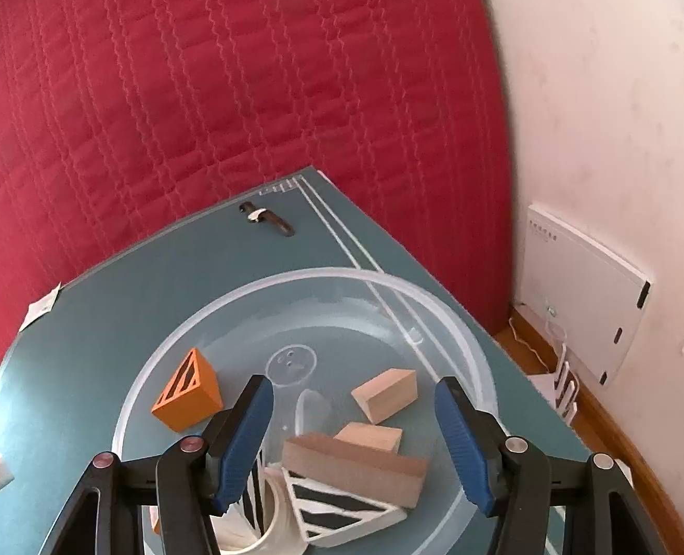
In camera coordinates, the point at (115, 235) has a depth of 56 centimeters.
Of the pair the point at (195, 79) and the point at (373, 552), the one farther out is the point at (195, 79).
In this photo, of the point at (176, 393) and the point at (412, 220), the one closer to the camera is the point at (176, 393).
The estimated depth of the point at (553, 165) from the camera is 59 centimeters.
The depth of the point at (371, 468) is 11 centimeters.
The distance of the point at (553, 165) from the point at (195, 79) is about 77 centimeters.
